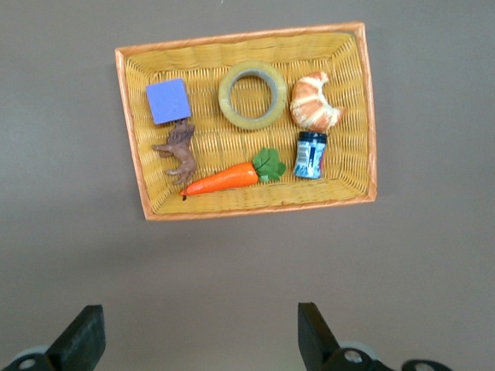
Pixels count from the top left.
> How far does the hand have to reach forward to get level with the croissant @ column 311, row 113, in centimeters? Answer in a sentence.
In the gripper's forward direction, the gap from the tips to the croissant @ column 311, row 113 measures 39.5 cm.
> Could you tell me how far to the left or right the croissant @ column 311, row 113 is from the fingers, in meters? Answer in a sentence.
Laterally, the croissant @ column 311, row 113 lies away from the gripper tips by 0.159 m right.
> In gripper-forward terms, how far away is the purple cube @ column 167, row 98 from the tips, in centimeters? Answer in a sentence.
The forward distance from the fingertips along the approach axis to the purple cube @ column 167, row 98 is 38.0 cm.
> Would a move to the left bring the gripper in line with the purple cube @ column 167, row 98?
yes
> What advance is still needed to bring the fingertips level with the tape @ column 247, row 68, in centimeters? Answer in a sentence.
To be level with the tape @ column 247, row 68, the gripper must still advance 39.2 cm.
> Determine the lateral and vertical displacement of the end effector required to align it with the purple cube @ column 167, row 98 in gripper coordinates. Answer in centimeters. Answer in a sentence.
To line the gripper up with the purple cube @ column 167, row 98 in its own frame, it should move 7.5 cm left and 16.0 cm up.
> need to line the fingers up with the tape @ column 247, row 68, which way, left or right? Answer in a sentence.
In the photo, the tape @ column 247, row 68 is found to the right of the gripper.
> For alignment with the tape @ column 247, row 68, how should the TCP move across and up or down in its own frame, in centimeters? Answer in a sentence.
The in-plane displacement from the gripper axis to the tape @ column 247, row 68 amounts to 5.3 cm right and 20.9 cm up.
